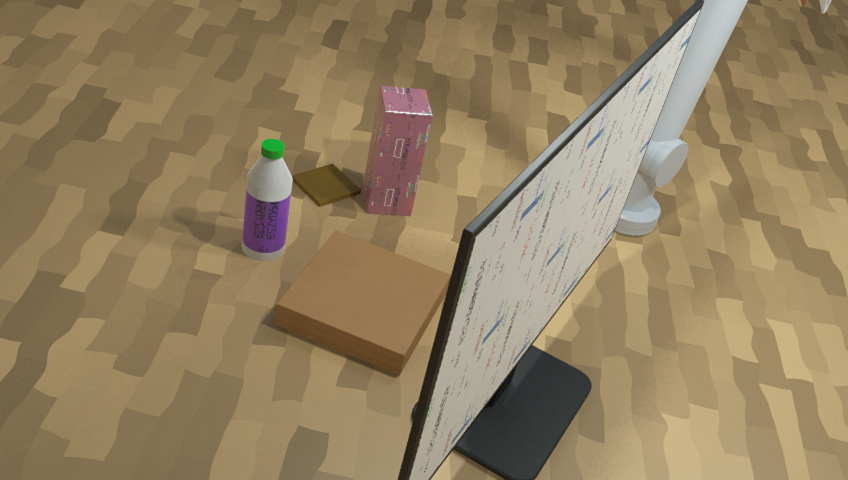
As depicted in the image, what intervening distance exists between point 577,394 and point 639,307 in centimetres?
23.6

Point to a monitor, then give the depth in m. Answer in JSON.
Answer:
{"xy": [533, 281], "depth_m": 0.974}

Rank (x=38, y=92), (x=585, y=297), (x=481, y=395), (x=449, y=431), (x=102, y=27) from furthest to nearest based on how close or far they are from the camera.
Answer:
(x=102, y=27), (x=38, y=92), (x=585, y=297), (x=481, y=395), (x=449, y=431)

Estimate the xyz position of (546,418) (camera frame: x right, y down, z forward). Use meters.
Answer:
(0.153, 0.223, 1.167)

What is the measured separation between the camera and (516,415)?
116.2 centimetres

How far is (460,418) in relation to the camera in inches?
37.84

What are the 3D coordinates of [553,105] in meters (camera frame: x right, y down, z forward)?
(0.252, -0.262, 1.820)

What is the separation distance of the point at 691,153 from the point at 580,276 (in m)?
0.635

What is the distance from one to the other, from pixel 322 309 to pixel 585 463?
15.00 inches

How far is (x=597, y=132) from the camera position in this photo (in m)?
0.916

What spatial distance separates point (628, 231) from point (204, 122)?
722mm

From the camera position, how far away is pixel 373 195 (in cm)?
142.2

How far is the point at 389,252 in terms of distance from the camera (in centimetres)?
132.1

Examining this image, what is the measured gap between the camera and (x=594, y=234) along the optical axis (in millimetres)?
1193

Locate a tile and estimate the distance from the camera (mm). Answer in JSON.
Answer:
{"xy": [326, 185], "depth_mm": 1468}

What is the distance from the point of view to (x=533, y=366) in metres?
1.235

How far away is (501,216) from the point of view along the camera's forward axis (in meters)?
0.734

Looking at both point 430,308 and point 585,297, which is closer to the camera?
point 430,308

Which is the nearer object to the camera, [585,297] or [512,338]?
[512,338]
